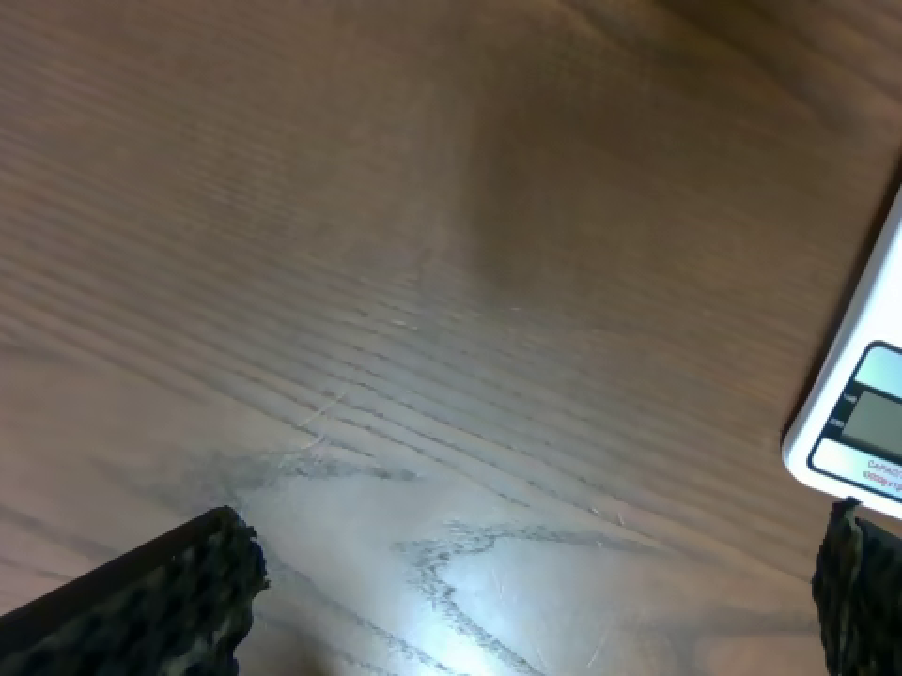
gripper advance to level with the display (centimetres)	12
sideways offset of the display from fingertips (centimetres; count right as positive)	13
